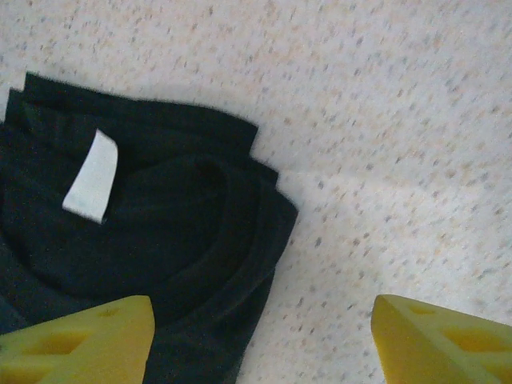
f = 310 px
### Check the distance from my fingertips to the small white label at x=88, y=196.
Estimated at 14.2cm.

